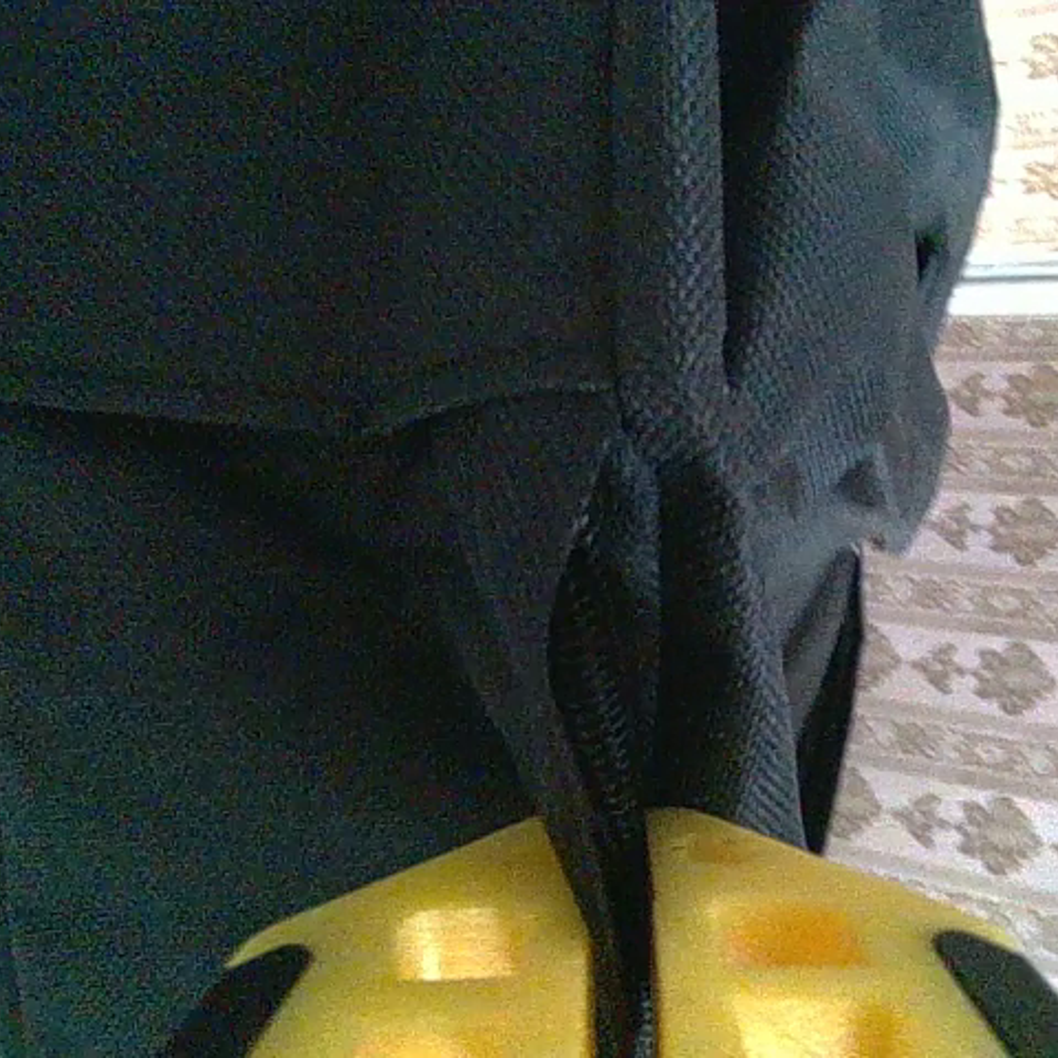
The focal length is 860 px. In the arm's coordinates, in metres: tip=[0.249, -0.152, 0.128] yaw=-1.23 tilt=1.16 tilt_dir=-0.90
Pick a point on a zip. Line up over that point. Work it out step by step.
Zip: at (611, 664)
Going straight down, the gripper lands at: (243, 758)
Offset right in the image ~ -0.012 m (measured parallel to the ground, though from here the point appears right of the landing spot)
Offset up in the image ~ 0.024 m
Image right, in the arm's axes = (cos(yaw), sin(yaw)) = (cos(-1.23), sin(-1.23)) = (0.334, -0.942)
Image up, in the arm's axes = (-sin(yaw), cos(yaw)) = (0.942, 0.334)
Move = offset right * image right + offset up * image up = -0.012 * (0.334, -0.942) + 0.024 * (0.942, 0.334) = (0.019, 0.019) m
Target = tip + move = (0.249, -0.152) + (0.019, 0.019) = (0.268, -0.133) m
Length of the move = sqrt(0.019**2 + 0.019**2) = 0.027 m
Lined up before the move (within 0.02 m)? 0.027 >= 0.02, so no
